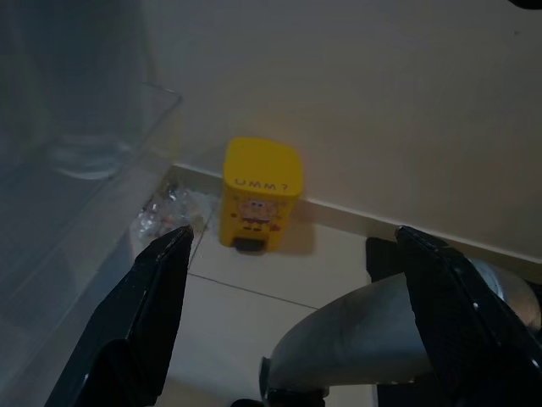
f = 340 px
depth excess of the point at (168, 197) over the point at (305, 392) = 596 mm
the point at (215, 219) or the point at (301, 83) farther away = The point at (215, 219)
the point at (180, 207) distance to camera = 1041 mm
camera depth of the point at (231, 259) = 1038 mm
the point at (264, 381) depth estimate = 527 mm
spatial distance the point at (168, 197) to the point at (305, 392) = 751 mm
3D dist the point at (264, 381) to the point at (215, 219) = 676 mm
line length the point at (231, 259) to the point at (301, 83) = 549 mm
